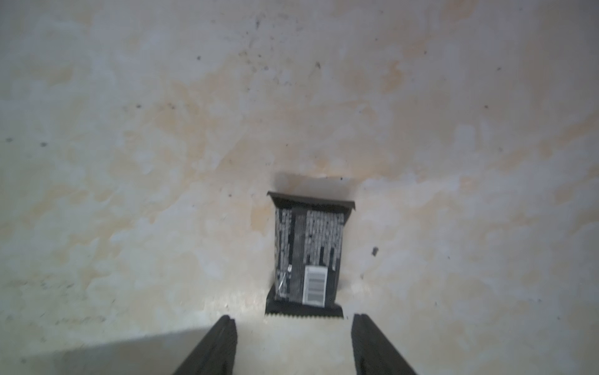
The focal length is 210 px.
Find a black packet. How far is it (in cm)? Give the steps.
Pixel: (310, 220)
Edges: (303, 316), (311, 197)
Apparent span = √((311 - 303)² + (316 - 197)²) = 119 px
True span ≈ 7.5 cm
Distance = focal length × true span / apparent span = 210 × 7.5 / 119 = 13.2 cm
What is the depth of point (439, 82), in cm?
12.0
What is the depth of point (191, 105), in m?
0.128
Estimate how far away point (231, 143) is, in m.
0.132
